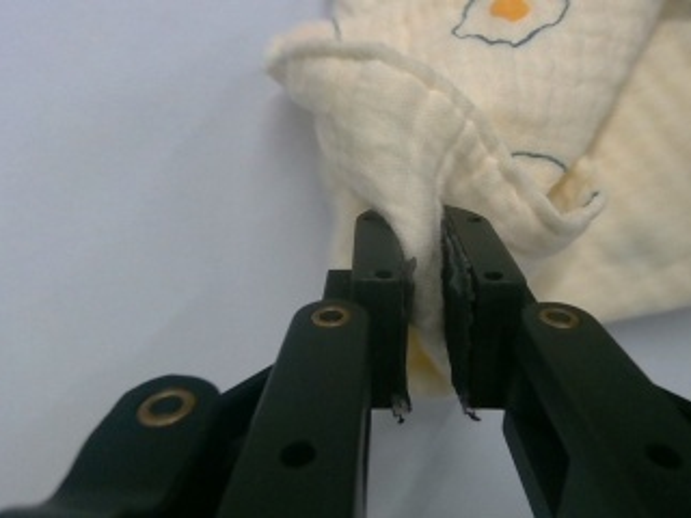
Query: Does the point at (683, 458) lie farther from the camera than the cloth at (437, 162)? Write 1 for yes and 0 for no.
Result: 0
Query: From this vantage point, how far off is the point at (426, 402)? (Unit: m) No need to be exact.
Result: 0.13 meters
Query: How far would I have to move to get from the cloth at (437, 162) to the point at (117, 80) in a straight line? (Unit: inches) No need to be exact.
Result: 5 inches
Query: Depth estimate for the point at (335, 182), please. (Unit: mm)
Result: 138 millimeters
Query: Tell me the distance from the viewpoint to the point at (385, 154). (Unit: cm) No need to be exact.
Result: 12 centimeters
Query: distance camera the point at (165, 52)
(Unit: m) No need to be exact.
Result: 0.17 meters
